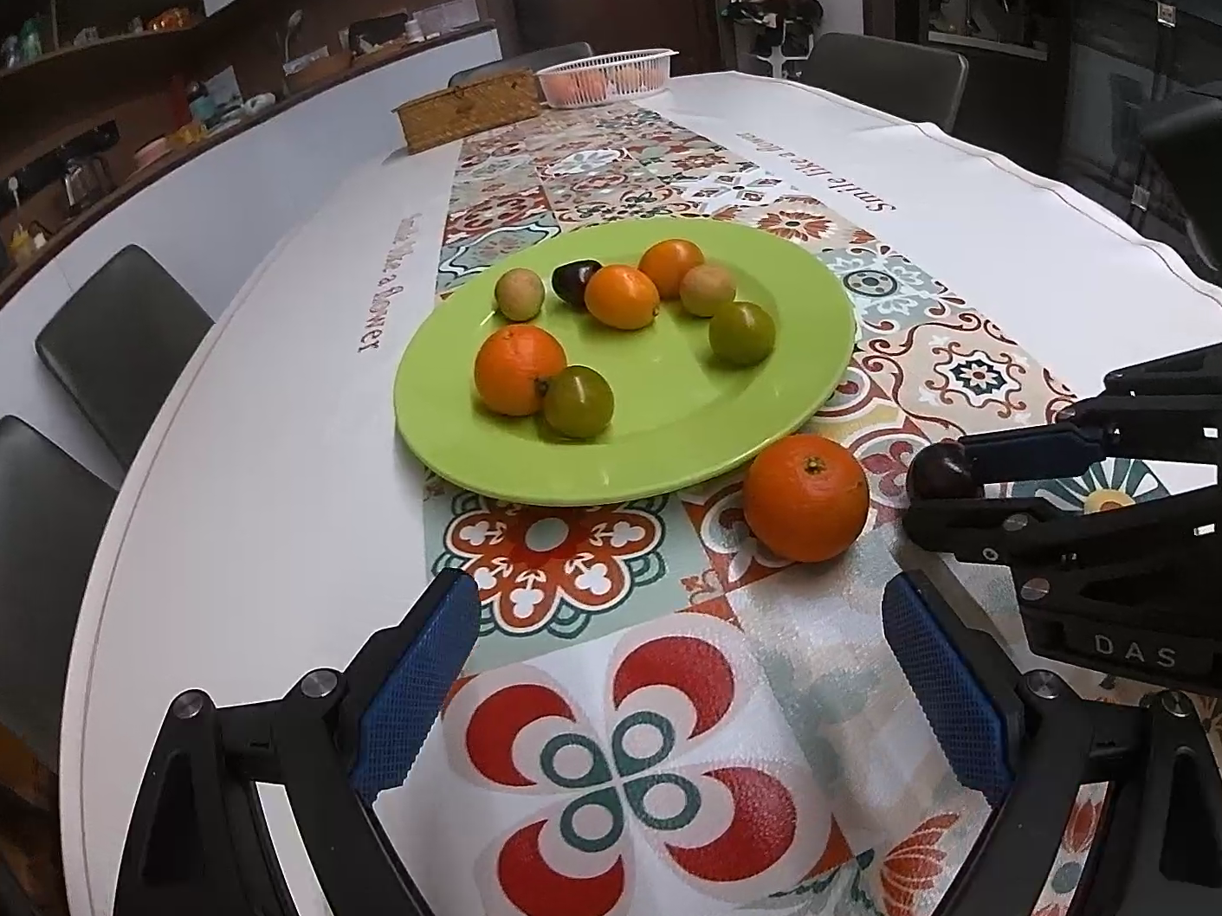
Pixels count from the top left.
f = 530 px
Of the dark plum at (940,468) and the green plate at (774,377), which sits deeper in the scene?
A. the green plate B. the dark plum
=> A. the green plate
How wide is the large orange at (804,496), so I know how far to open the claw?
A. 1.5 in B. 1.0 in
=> A. 1.5 in
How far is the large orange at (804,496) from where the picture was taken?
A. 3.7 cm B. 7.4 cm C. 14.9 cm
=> C. 14.9 cm
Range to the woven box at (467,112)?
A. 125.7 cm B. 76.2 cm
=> B. 76.2 cm
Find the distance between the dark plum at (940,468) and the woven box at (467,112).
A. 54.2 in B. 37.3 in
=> B. 37.3 in
